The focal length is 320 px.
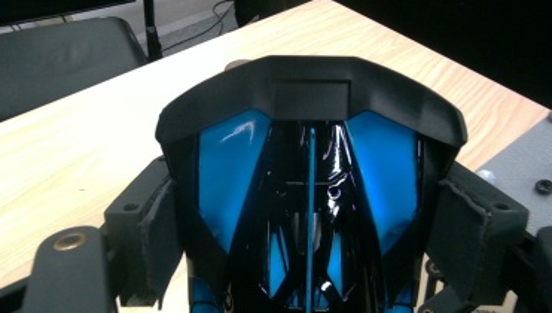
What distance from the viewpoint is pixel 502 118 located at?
15.46 inches

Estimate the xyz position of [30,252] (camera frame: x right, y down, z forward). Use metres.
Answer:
(-0.188, 0.074, 0.243)

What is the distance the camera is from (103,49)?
81.0 centimetres

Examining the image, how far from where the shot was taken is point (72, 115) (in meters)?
0.335

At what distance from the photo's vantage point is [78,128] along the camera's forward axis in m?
0.324

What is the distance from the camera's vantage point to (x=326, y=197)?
0.075 m

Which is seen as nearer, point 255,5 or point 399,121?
point 399,121

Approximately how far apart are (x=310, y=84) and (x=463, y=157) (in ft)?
1.094

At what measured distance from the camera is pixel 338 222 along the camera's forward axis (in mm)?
74

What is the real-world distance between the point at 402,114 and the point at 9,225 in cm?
30.9

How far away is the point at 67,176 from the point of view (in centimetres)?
28.7

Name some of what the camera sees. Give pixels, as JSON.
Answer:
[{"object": "blue-and-black toy car", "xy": [310, 194]}]

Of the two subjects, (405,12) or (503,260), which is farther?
(405,12)

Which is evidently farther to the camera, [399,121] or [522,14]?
[522,14]

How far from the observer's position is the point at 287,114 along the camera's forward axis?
0.074 metres

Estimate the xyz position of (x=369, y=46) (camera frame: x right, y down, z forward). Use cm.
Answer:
(13.6, -15.9, 46.8)

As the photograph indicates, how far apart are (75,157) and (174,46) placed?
147.8 cm

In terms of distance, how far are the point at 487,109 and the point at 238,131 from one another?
425 mm
